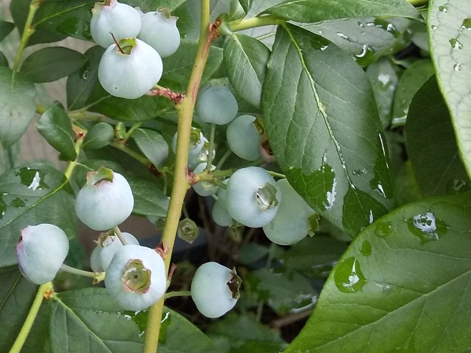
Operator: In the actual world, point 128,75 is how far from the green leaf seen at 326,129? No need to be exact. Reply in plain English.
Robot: Straight-line distance, point 128,75 to the green leaf seen at 326,129: 5 cm.
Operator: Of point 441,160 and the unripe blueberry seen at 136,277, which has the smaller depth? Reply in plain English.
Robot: Of point 441,160 and the unripe blueberry seen at 136,277, nearest the camera position is the unripe blueberry seen at 136,277.
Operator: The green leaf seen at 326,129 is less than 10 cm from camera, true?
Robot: no
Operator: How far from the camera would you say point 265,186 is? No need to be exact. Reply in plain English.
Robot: The depth of point 265,186 is 20 cm.
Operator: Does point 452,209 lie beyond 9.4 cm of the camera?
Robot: yes
